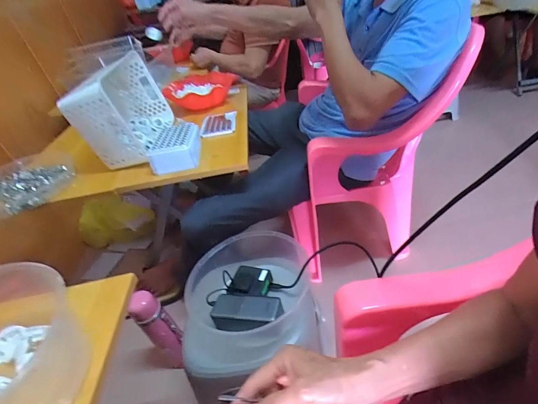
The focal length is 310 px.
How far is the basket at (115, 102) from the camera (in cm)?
77.7
